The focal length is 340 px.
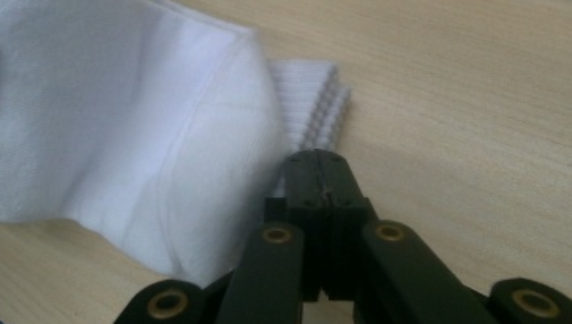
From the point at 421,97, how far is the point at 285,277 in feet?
0.291

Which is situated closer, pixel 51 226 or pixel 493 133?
pixel 493 133

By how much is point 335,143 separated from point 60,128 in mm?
94

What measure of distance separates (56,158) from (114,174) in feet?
0.063

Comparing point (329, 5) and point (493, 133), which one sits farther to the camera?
point (329, 5)

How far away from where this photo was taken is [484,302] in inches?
2.32

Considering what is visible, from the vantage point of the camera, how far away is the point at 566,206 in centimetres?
10.5

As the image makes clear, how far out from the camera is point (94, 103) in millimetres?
119

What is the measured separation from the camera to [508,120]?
4.43 inches

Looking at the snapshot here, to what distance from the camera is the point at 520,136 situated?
0.111m

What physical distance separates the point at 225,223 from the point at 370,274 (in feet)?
0.136

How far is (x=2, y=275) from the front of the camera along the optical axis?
14.6 centimetres

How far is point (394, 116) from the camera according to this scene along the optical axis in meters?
0.121

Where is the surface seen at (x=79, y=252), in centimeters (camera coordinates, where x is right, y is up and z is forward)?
(-8.5, -3.7, 13.9)

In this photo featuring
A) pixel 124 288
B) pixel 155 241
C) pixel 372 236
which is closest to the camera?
pixel 372 236

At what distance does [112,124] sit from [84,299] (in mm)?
71

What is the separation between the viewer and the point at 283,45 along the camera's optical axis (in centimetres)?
13.4

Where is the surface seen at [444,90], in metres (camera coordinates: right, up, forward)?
(0.055, 0.025, 0.118)

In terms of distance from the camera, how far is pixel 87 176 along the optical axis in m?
0.126

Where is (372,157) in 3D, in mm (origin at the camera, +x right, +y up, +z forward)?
(30, 2, 120)

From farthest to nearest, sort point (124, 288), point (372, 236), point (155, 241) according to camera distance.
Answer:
point (124, 288)
point (155, 241)
point (372, 236)

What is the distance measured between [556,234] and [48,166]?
164mm

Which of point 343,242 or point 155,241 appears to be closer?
point 343,242
